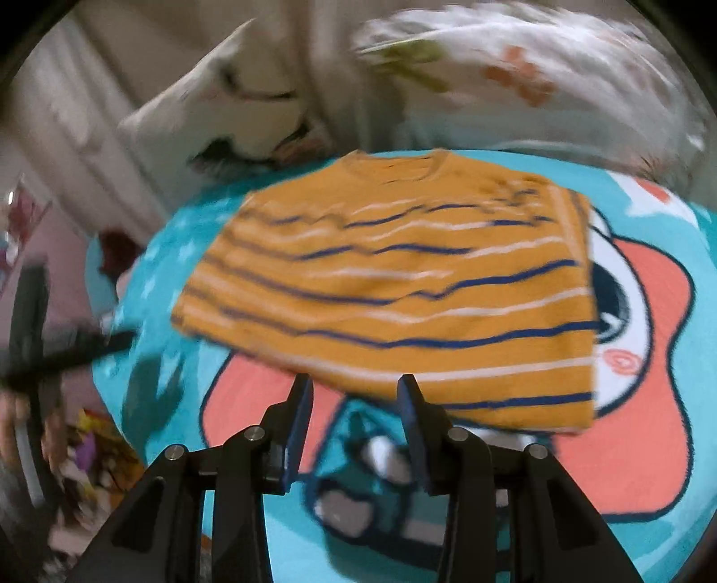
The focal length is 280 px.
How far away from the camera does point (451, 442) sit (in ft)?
0.23

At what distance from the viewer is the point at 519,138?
254 millimetres

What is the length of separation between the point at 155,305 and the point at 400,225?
0.37 metres

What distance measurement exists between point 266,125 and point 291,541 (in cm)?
47.9

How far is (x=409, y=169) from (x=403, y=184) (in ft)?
0.11

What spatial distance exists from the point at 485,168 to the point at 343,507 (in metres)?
0.33

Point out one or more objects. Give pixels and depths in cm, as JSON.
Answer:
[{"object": "shirt", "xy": [403, 278], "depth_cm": 20.8}]

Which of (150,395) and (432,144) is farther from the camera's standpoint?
(432,144)

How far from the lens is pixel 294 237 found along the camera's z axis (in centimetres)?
27.5

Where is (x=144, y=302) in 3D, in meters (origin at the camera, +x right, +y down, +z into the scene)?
(-0.360, -0.008, 0.371)

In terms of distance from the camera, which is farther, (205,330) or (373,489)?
(205,330)

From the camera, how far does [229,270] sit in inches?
11.11

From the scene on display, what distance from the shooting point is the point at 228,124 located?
12.32 inches

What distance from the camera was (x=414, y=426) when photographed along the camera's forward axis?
8.3 cm

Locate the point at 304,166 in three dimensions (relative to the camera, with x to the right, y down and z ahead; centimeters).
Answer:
(-8.3, -22.6, 40.0)

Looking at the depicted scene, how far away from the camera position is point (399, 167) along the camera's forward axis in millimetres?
296

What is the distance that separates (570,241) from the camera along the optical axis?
0.17m

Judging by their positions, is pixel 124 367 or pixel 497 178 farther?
pixel 124 367
